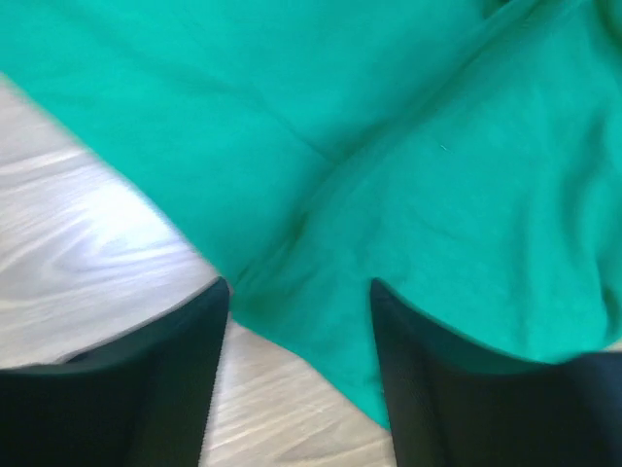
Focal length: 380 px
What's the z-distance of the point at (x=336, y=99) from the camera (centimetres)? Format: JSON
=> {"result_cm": 19.0}
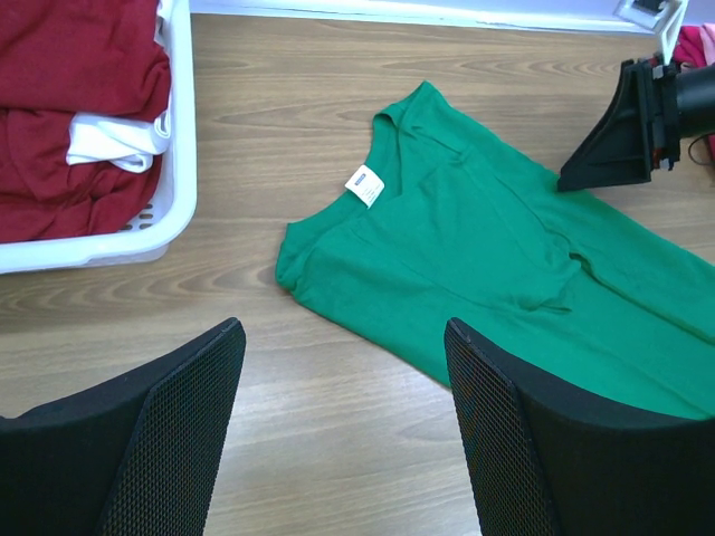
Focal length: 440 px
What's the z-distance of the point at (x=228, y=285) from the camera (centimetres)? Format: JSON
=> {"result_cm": 36.5}
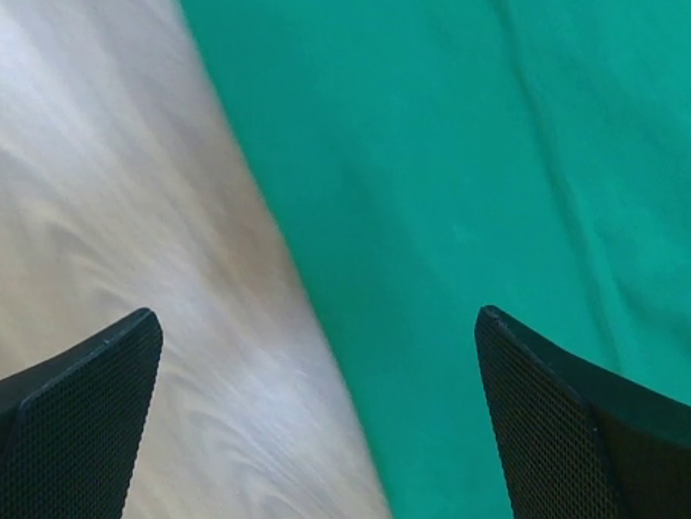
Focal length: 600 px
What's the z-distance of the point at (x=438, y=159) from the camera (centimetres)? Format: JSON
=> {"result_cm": 22.0}
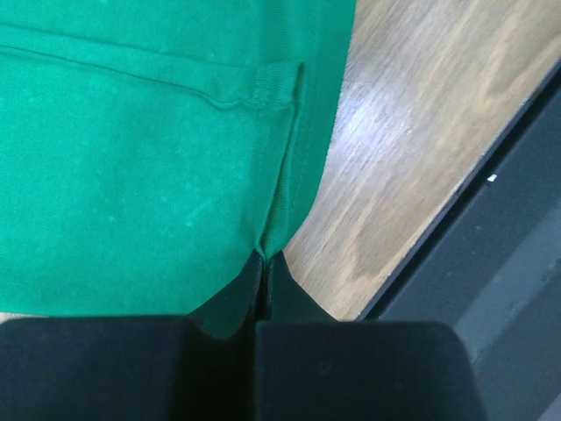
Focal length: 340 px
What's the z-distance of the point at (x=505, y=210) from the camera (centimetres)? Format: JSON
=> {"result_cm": 17.4}
